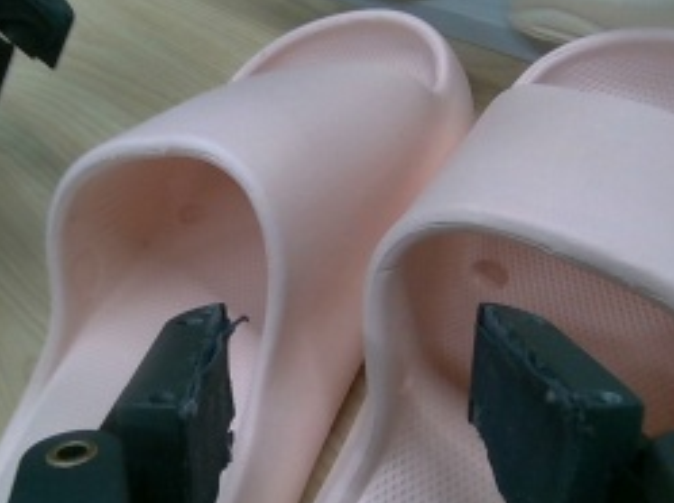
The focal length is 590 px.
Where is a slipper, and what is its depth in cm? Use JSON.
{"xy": [328, 169], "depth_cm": 15.5}
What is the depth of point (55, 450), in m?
0.07
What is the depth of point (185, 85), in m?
0.30
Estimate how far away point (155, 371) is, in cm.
8.0
